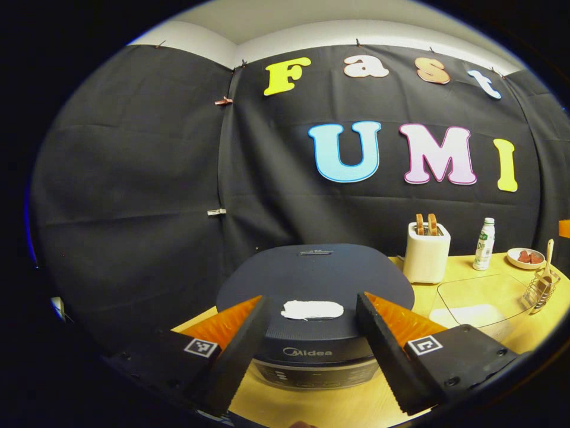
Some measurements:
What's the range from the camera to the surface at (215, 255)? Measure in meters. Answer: Its depth is about 0.94 m.
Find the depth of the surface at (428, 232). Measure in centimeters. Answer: Estimated at 44 cm.
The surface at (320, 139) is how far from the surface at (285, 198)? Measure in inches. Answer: Around 13 in.
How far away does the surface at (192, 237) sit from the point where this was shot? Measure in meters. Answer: Maybe 0.83 m.
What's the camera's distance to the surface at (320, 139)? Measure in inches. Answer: Close to 31 in.
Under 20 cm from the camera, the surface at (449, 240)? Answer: No
